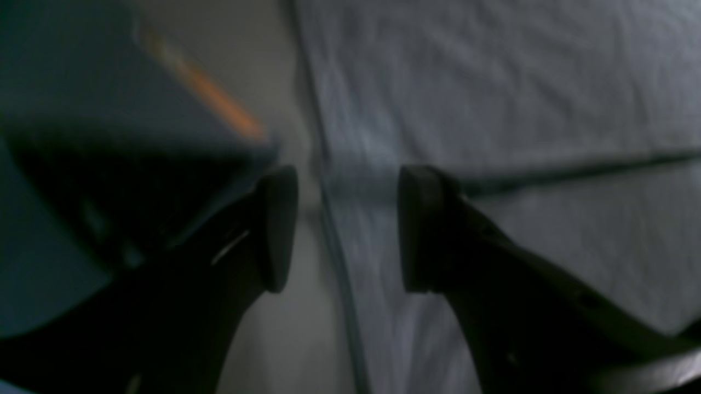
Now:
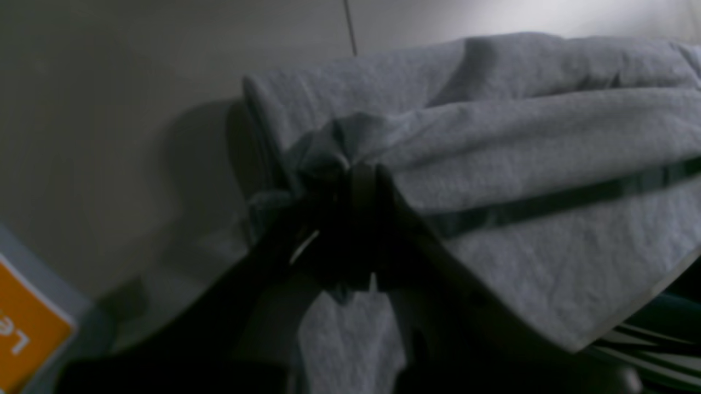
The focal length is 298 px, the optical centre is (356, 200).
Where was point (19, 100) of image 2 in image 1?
[218, 121]
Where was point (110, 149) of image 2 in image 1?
[253, 140]
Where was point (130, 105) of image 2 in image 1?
[263, 119]
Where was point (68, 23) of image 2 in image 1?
[240, 86]
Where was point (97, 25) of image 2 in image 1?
[252, 85]
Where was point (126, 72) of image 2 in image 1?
[263, 104]
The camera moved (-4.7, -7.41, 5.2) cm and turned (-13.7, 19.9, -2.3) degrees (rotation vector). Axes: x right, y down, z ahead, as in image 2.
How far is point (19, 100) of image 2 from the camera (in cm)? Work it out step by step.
In image 1: (218, 121)
Lens distortion: too large to triangulate
Depth ≈ 10.0 cm
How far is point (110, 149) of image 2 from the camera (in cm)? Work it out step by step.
In image 1: (253, 140)
Lens distortion: small
With the camera's turn undone = (253, 140) rotated by (13.7, -19.9, 2.3) degrees = (101, 27)
Parallax in y = 27 − 149 = -122 px
Pixels from centre = 27 − 200 = -173 px
Depth = (focal length × move down − pixels from centre × move ahead) ÷ parallax = (298 × (-7.41) − (-173) × 5.2) ÷ (-122) = (-2208.18 − (-899.6)) ÷ (-122) = -1308.58 ÷ (-122) = 10.7 cm
